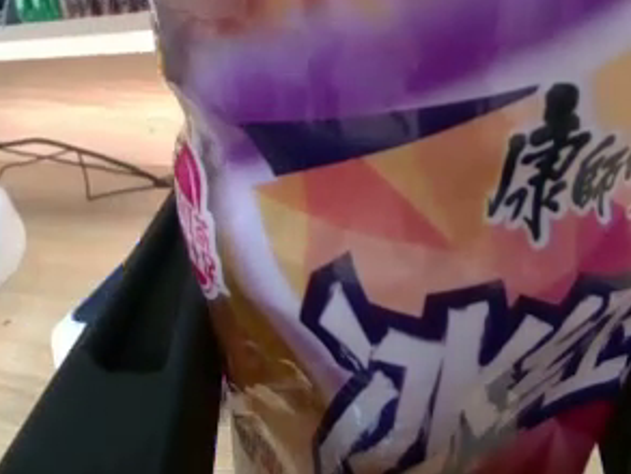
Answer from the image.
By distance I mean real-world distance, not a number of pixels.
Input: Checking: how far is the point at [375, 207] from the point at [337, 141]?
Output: 0.8 cm
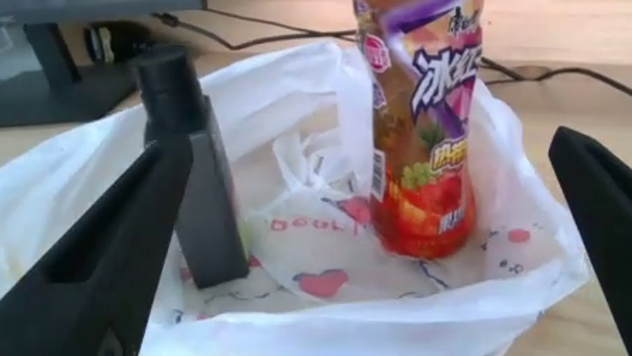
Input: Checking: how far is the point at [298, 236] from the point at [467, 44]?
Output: 17.1 cm
